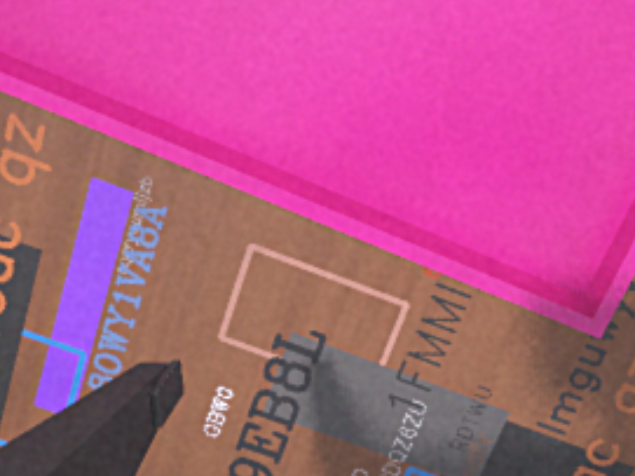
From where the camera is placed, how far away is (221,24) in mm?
233

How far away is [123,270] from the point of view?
0.261 m

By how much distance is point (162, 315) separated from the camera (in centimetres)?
26.3

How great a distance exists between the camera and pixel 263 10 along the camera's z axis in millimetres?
230

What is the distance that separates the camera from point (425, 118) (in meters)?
0.230

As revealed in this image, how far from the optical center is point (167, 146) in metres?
0.225

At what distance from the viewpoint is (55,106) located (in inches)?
8.95

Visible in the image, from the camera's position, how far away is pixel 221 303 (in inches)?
10.20

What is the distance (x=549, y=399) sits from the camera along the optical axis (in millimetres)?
250
